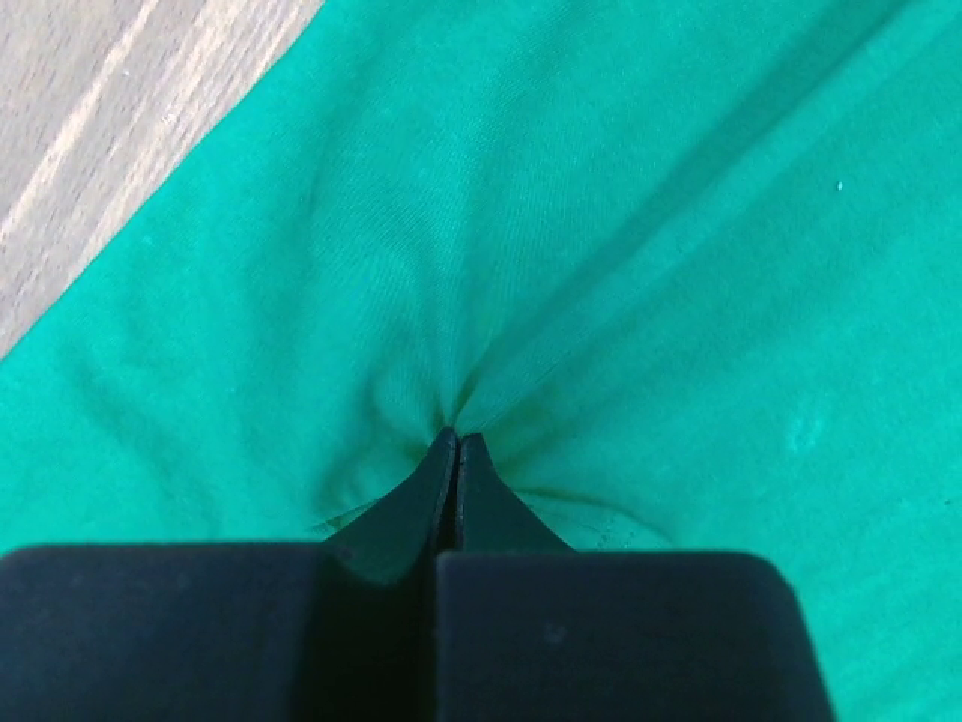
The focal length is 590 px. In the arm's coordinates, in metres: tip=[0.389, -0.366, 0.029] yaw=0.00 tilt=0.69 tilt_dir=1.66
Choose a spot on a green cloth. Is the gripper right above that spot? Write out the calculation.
Green cloth: at (636, 241)
Where the gripper would land: (462, 435)
Offset right in the image ~ 0.042 m
Offset up in the image ~ 0.050 m
Image right, in the arm's axes = (cos(yaw), sin(yaw)) = (cos(0.00), sin(0.00)) = (1.000, 0.000)
Image up, in the arm's axes = (-sin(yaw), cos(yaw)) = (0.000, 1.000)
Move = offset right * image right + offset up * image up = 0.042 * (1.000, 0.000) + 0.050 * (0.000, 1.000) = (0.042, 0.050) m
Goal = tip + move = (0.389, -0.366) + (0.042, 0.050) = (0.431, -0.316) m
Distance to move = sqrt(0.042**2 + 0.050**2) = 0.065 m
Lined up (within 0.02 m)? 0.065 >= 0.02, so no
